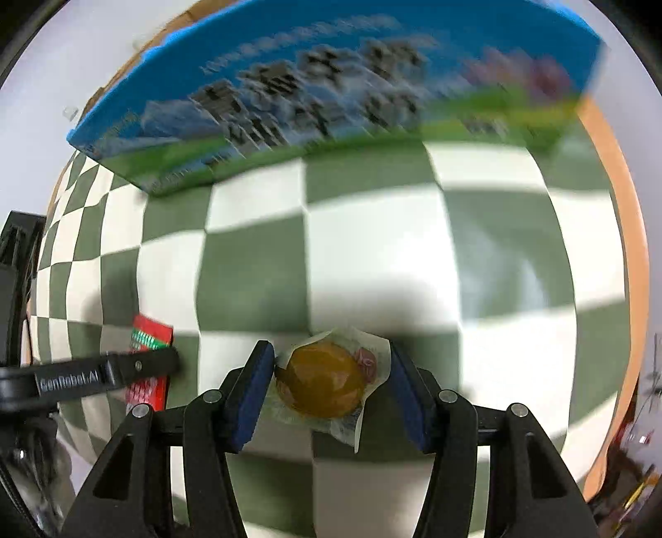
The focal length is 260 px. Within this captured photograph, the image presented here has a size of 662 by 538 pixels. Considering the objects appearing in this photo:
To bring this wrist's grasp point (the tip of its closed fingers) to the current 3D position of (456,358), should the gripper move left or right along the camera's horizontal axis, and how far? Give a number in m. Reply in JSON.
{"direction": "right", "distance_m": 0.067}

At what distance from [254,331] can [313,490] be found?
0.345 feet

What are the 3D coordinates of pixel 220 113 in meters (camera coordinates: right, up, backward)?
(-0.054, 0.085, -0.100)

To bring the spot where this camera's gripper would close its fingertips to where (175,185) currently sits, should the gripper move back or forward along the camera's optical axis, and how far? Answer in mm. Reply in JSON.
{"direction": "forward", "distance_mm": 29}

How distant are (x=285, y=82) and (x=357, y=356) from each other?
12.7 cm

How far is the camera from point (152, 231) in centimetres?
16.8

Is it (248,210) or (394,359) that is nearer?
(394,359)

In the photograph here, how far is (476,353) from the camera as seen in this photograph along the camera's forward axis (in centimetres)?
11.7

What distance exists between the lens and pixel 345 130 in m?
0.126

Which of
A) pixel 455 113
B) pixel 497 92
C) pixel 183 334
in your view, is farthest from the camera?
pixel 183 334

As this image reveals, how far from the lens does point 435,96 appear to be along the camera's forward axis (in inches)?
3.74

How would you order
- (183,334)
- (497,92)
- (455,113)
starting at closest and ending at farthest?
(497,92)
(455,113)
(183,334)

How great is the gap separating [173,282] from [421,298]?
158mm

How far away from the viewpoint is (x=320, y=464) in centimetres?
12.0

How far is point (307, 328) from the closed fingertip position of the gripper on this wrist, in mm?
17

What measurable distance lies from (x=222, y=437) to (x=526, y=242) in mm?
176

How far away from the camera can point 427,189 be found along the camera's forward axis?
5.37 inches

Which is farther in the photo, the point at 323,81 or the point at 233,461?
the point at 233,461

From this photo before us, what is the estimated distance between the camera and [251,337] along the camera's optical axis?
139mm

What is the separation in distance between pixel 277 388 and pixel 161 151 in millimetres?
153

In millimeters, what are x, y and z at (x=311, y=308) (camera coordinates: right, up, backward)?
(-9, -14, -136)

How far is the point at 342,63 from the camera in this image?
0.250ft

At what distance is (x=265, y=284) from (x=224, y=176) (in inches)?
3.39

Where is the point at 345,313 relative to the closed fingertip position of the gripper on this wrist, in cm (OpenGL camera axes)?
(0.8, 2.0, -0.3)

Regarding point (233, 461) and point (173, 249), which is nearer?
point (233, 461)

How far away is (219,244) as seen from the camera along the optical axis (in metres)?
0.154

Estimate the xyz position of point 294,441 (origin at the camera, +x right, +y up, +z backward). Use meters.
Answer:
(-0.019, -0.091, -0.125)
